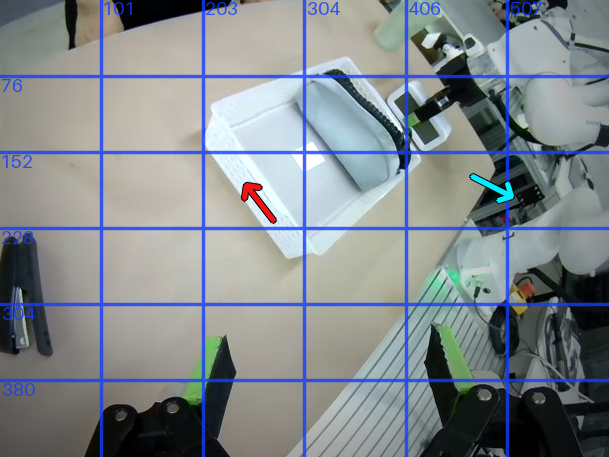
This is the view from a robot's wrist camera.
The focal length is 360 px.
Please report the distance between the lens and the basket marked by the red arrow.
about 43.1 cm
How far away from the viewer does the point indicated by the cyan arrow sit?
about 179.1 cm
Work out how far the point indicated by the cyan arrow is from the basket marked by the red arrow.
about 183.7 cm
